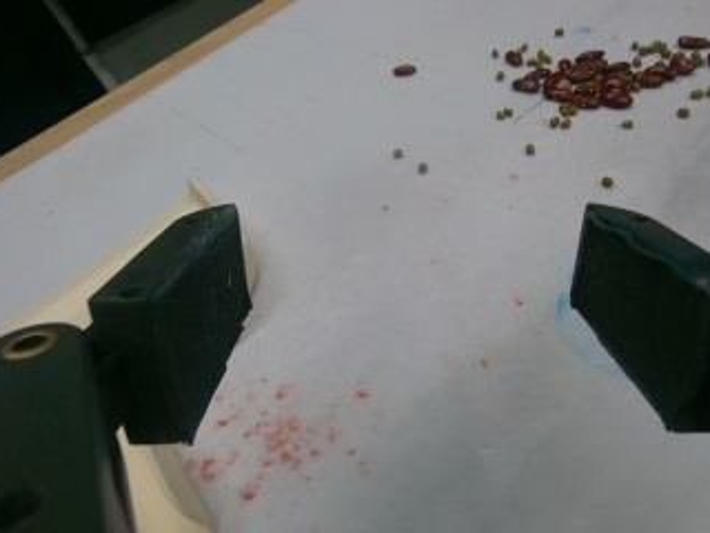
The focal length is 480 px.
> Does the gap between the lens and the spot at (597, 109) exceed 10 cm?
Yes
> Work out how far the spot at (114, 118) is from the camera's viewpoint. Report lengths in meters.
0.388 m
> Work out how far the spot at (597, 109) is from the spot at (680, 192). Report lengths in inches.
2.7 in
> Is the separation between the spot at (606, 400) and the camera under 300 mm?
Yes
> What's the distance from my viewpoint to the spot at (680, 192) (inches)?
7.6 in
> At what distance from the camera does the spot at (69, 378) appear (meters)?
0.067 m
